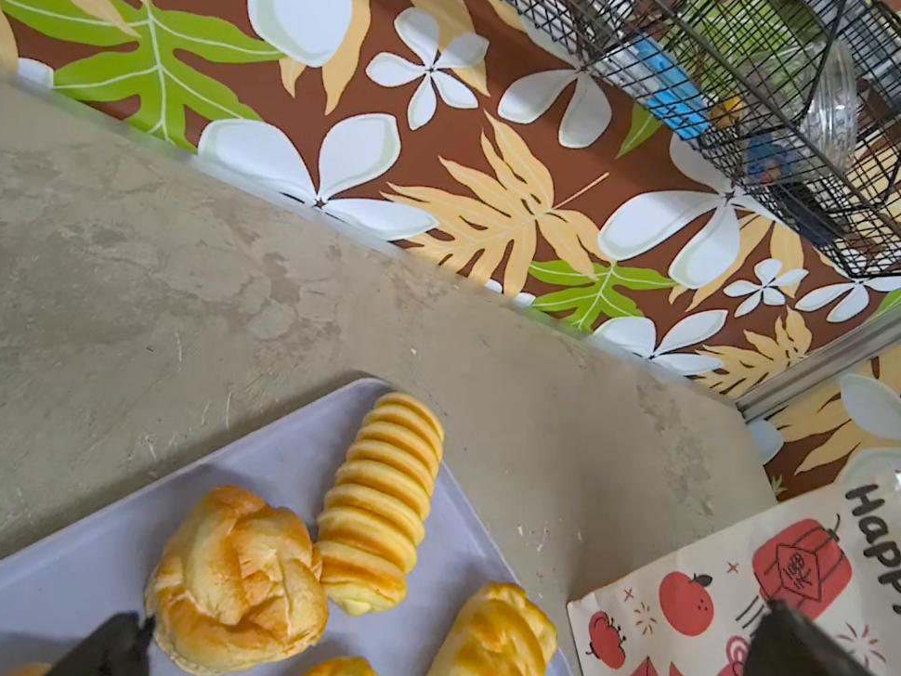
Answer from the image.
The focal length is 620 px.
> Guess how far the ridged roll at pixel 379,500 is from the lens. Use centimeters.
Measured from the camera, the ridged roll at pixel 379,500 is 39.3 cm away.
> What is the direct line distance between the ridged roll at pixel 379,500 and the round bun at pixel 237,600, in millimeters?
The actual distance between the ridged roll at pixel 379,500 and the round bun at pixel 237,600 is close to 107 mm.
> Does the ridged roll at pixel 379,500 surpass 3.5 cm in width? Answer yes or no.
yes
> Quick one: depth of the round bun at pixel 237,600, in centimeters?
From where the picture was taken, the round bun at pixel 237,600 is about 30.4 cm away.
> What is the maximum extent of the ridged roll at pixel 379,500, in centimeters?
The longest measurement of the ridged roll at pixel 379,500 is around 14.1 cm.
